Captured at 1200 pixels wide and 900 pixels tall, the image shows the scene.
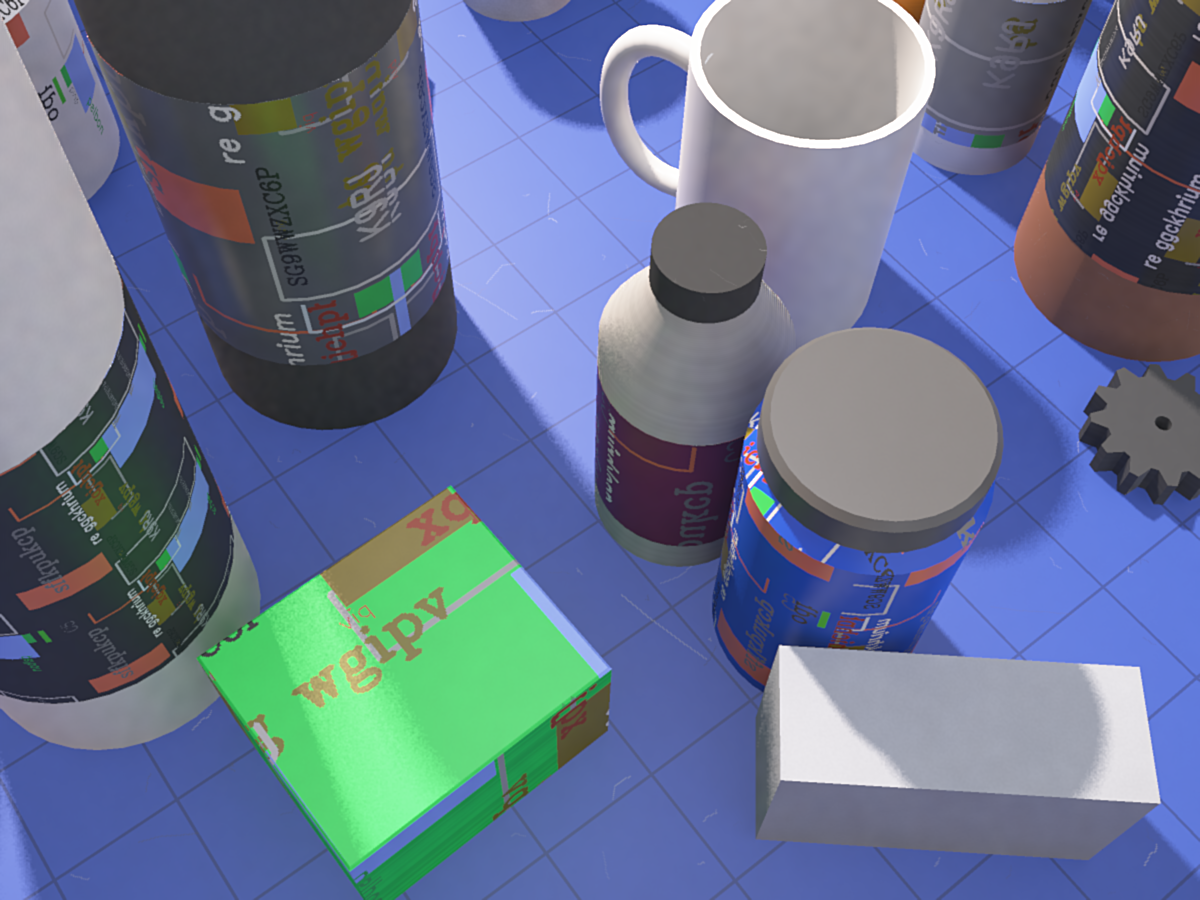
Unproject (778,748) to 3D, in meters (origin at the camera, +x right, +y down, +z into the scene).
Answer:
(0.047, 0.079, 0.361)

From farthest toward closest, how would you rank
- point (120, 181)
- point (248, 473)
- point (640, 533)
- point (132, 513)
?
point (120, 181) > point (248, 473) > point (640, 533) > point (132, 513)

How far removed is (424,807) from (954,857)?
0.160m

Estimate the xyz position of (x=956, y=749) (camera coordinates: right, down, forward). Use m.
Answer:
(0.094, 0.079, 0.358)

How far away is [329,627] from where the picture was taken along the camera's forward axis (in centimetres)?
37.9

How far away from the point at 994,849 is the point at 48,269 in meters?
0.300

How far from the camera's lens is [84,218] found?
0.284 metres

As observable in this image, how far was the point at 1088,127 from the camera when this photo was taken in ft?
1.454

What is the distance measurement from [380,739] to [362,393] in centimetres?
13.8

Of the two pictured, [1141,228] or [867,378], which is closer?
[867,378]

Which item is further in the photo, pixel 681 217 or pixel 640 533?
pixel 640 533

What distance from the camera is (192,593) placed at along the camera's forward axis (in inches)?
14.81

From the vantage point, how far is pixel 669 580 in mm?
446

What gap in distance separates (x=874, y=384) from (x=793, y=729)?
0.094 meters

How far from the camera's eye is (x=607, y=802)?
408 millimetres

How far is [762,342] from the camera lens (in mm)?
367

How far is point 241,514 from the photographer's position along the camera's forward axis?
456 mm
